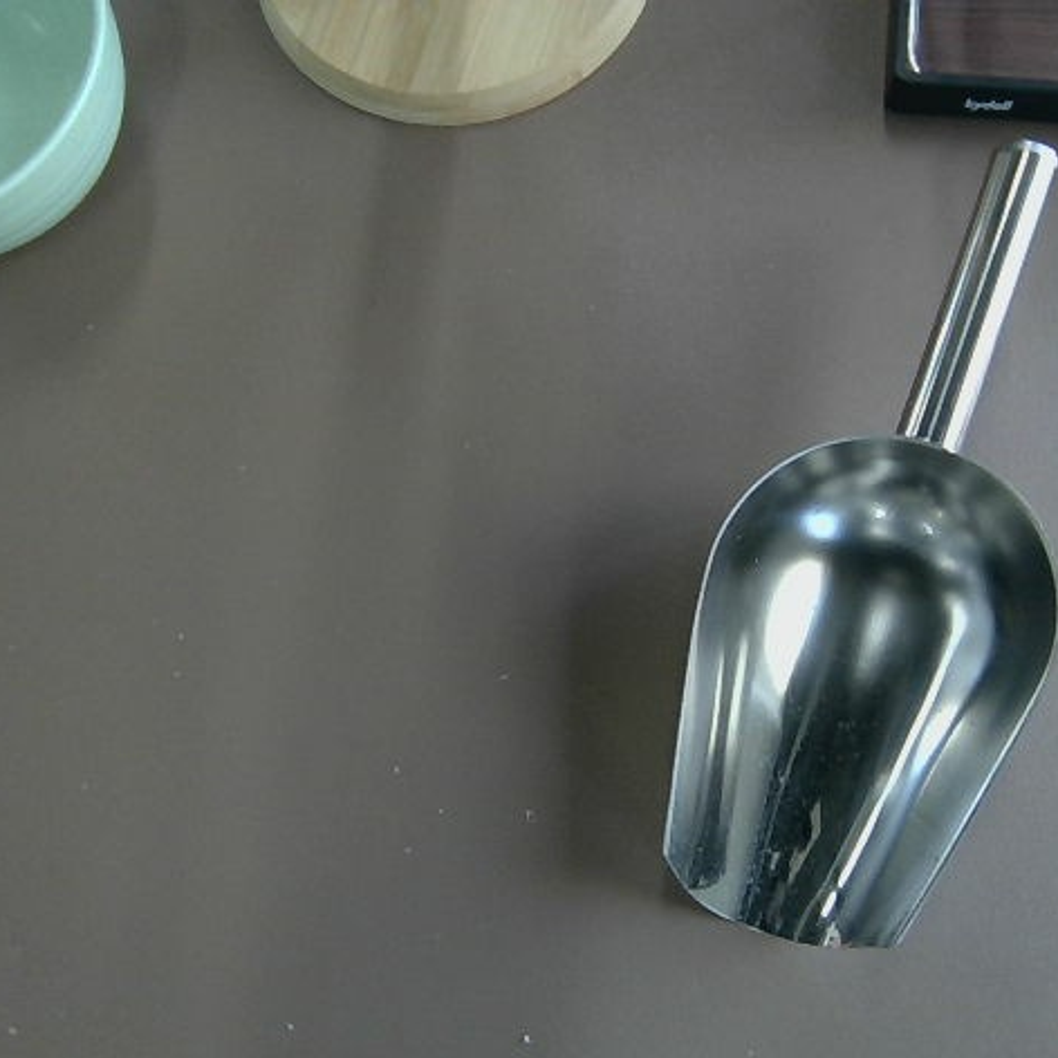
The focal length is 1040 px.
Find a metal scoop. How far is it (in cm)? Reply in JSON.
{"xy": [879, 610], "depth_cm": 30.3}
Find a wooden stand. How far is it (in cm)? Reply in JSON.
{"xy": [415, 61], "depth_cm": 36.5}
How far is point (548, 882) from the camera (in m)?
0.313
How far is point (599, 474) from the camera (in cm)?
34.0
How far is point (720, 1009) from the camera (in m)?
0.302
